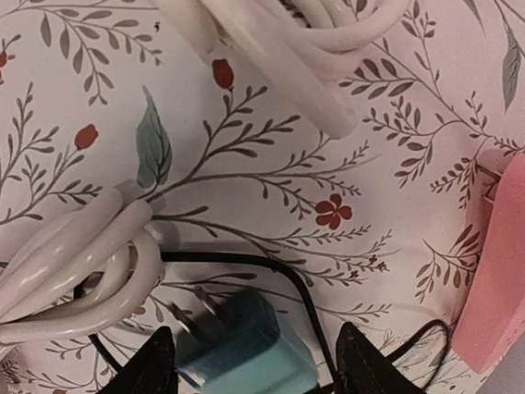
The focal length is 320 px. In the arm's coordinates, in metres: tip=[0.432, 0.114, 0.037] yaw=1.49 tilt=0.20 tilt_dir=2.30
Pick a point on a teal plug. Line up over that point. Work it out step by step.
Teal plug: at (240, 352)
Going straight down, the gripper lands at: (252, 329)
Error right in the picture ≈ -0.004 m
Error up in the picture ≈ -0.008 m
Picture right, in the arm's axes = (cos(yaw), sin(yaw)) = (cos(1.49), sin(1.49)) = (0.081, 0.997)
Picture up, in the arm's axes = (-sin(yaw), cos(yaw)) = (-0.997, 0.081)
Move = error right · picture right + error up · picture up = -0.004 · (0.081, 0.997) + (-0.008) · (-0.997, 0.081) = (0.008, -0.005) m
Goal = tip + move = (0.432, 0.114) + (0.008, -0.005) = (0.440, 0.109) m
Distance to move = √(0.008² + (-0.005)²) = 0.009 m
Already lined up (within 0.02 m)? 0.009 < 0.02, so yes
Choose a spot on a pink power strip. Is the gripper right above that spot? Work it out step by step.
Pink power strip: at (506, 294)
Going straight down, the gripper lands at: (252, 329)
Error right in the picture ≈ 0.110 m
Error up in the picture ≈ -0.002 m
Picture right, in the arm's axes = (cos(yaw), sin(yaw)) = (cos(1.49), sin(1.49)) = (0.081, 0.997)
Picture up, in the arm's axes = (-sin(yaw), cos(yaw)) = (-0.997, 0.081)
Move = error right · picture right + error up · picture up = 0.110 · (0.081, 0.997) + (-0.002) · (-0.997, 0.081) = (0.011, 0.110) m
Goal = tip + move = (0.432, 0.114) + (0.011, 0.110) = (0.443, 0.224) m
Distance to move = √(0.011² + 0.110²) = 0.111 m
Lined up (within 0.02 m)? 0.111 ≥ 0.02, so no
